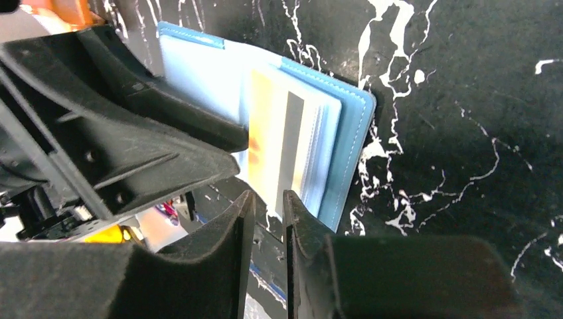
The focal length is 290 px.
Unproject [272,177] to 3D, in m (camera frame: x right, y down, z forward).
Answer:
(-0.006, 0.010, 0.184)

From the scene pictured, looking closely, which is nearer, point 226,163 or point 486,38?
point 486,38

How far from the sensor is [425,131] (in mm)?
115

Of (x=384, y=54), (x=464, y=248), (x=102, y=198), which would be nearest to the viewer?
(x=464, y=248)

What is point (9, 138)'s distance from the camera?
16.0cm

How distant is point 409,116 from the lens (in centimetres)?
11.7

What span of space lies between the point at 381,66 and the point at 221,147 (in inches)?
4.67

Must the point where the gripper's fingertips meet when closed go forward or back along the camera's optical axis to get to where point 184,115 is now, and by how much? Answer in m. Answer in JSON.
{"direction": "forward", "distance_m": 0.040}

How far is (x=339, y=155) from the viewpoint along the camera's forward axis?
150 mm

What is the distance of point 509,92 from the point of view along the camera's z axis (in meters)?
0.091

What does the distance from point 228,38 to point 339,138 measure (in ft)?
0.325

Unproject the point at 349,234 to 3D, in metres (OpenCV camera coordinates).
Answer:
(0.041, 0.044, 0.175)

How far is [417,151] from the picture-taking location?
0.121 meters

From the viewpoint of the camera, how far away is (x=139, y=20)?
0.269 meters

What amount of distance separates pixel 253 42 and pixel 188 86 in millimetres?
62

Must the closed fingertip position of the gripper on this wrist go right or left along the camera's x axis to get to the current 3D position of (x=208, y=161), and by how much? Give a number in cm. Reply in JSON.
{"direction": "left", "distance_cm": 3.4}

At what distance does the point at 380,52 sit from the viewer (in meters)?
0.116

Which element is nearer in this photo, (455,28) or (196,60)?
(455,28)

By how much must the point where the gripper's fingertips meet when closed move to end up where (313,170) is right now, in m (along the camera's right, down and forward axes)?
(0.025, -0.013, 0.010)

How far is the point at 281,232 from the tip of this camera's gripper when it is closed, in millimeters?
84

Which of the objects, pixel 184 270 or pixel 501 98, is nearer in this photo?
pixel 184 270

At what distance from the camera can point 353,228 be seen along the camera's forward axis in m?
0.165

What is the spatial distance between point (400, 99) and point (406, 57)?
0.054 ft

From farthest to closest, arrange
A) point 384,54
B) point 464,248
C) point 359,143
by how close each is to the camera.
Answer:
point 359,143 → point 384,54 → point 464,248

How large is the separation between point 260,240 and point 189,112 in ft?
0.433

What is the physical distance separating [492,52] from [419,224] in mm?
77

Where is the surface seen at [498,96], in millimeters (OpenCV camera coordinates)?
(71, -22, 93)
